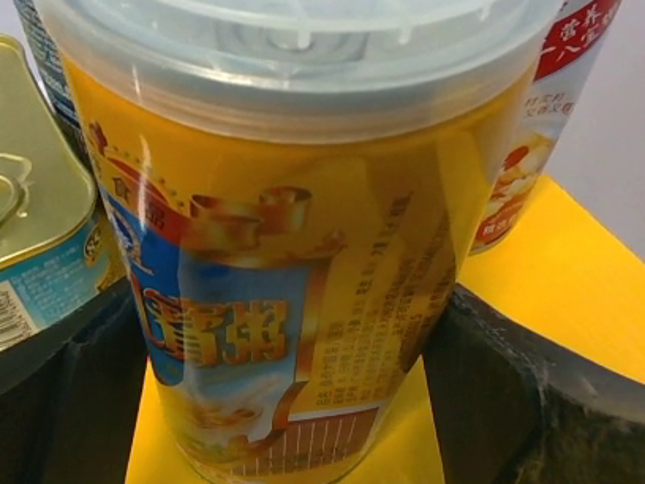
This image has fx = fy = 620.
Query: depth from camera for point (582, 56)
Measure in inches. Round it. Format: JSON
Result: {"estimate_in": 6}
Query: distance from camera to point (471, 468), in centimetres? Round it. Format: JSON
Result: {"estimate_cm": 11}
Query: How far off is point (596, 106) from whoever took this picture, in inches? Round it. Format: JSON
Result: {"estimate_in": 21}
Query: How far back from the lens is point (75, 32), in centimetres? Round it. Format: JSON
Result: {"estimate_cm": 6}
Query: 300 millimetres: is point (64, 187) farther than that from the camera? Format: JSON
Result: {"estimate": false}
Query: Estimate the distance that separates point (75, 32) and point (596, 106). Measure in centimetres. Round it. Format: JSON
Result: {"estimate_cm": 55}
